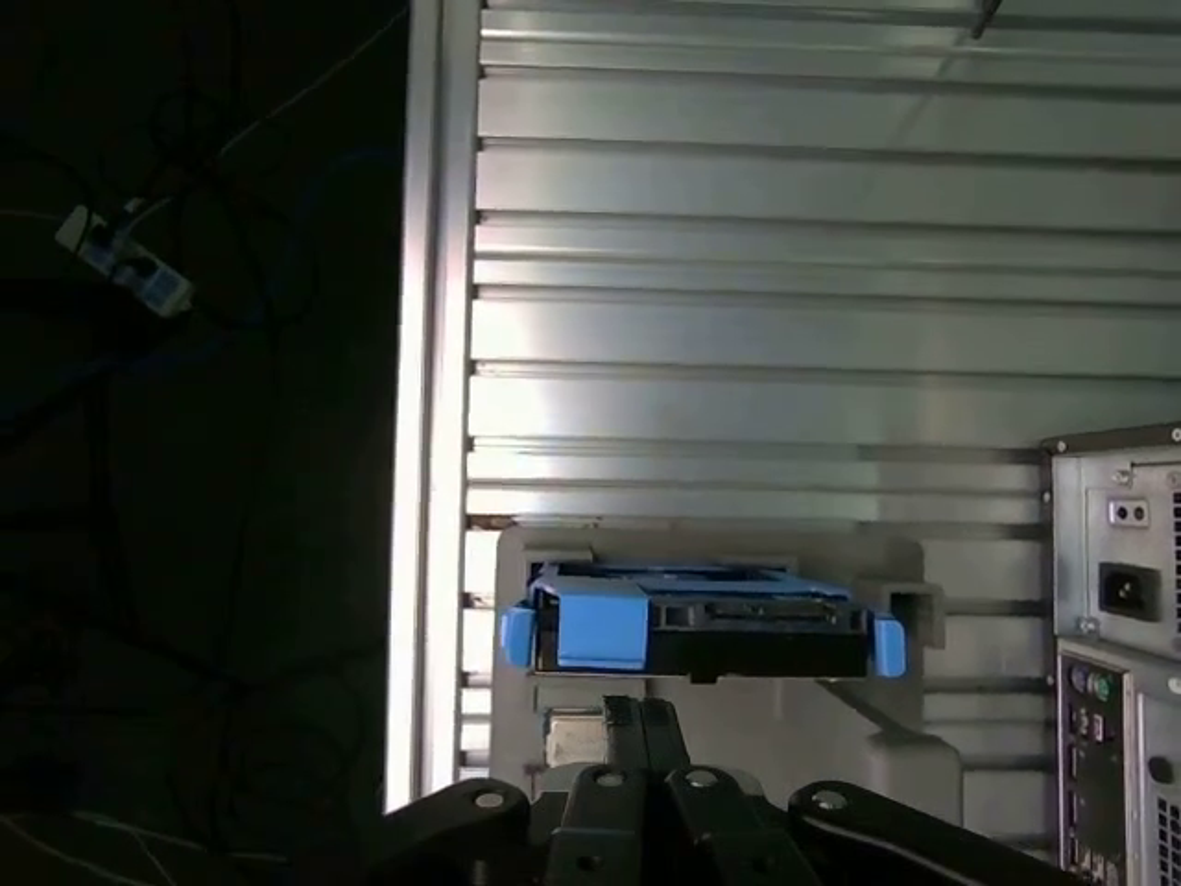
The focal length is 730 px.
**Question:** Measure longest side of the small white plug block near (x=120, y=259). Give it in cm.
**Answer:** 24.3 centimetres

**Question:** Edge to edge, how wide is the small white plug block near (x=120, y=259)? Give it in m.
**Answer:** 0.072 metres

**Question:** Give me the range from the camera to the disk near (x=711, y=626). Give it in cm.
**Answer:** 21.8 centimetres

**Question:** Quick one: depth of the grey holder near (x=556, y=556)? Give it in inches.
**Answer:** 13.2 inches

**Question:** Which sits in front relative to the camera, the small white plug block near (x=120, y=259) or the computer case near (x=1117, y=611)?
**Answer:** the computer case

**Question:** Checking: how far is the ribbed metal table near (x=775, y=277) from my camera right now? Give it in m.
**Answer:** 0.384 metres

